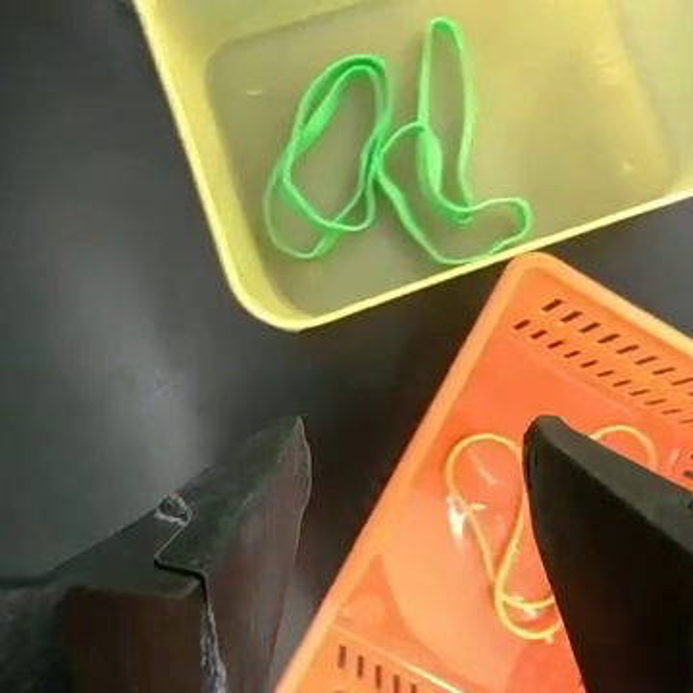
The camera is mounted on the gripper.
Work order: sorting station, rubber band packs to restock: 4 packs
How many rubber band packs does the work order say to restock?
4 packs

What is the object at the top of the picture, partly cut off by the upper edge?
It is a yellow plastic bin with green bands inside it.

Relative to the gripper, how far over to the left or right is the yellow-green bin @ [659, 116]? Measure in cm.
right by 10.4 cm

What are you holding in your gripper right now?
Nothing that can be seen

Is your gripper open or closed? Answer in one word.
Open

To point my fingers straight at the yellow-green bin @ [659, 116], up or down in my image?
up

